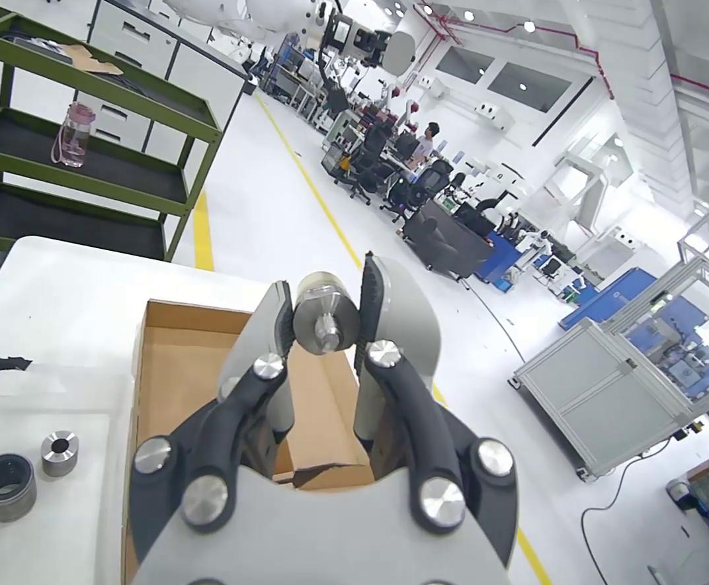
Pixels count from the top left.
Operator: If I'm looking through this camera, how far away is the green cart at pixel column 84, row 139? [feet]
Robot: 3 ft
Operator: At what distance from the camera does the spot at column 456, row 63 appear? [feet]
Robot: 21 ft
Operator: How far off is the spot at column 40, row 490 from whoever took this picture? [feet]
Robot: 1 ft
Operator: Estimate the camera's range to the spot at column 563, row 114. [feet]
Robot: 17 ft
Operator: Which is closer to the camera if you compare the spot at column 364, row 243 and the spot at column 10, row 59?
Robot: the spot at column 10, row 59
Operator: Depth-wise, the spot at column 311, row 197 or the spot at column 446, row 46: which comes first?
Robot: the spot at column 311, row 197
